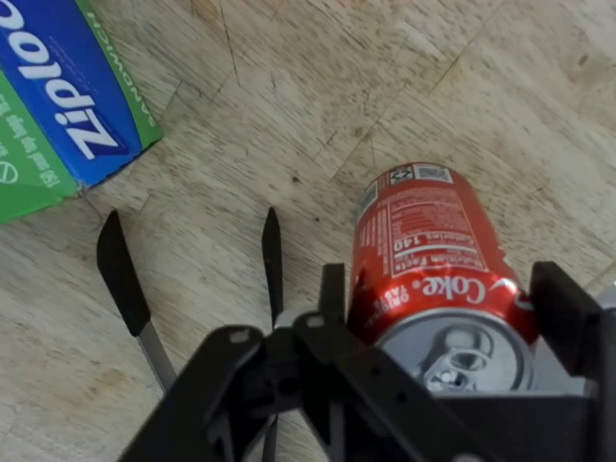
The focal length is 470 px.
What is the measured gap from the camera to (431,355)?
14.0 cm

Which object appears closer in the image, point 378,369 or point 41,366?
point 378,369

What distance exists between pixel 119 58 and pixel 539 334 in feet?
0.716

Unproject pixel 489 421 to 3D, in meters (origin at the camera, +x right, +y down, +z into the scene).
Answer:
(0.034, 0.036, 0.085)

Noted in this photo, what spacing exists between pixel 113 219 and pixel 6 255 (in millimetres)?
75

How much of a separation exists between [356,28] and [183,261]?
0.160 meters

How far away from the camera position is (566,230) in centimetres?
24.7

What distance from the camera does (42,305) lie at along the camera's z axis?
305mm

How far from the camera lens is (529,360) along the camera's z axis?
137mm

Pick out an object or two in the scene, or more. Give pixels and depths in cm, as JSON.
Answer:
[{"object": "wooden table", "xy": [246, 148], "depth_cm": 24.7}, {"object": "coke can", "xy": [425, 224], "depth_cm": 16.7}]

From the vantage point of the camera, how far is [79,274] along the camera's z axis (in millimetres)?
292

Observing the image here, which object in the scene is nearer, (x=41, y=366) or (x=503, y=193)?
(x=503, y=193)

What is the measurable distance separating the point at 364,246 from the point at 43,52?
0.136 m

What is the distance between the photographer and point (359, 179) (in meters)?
0.247

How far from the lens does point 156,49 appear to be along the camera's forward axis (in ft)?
0.753

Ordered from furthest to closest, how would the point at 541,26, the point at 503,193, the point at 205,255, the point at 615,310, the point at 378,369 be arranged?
the point at 205,255 → the point at 503,193 → the point at 541,26 → the point at 615,310 → the point at 378,369

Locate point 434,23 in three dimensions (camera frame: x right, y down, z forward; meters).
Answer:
(0.057, -0.095, 0.210)

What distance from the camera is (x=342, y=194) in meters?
0.252
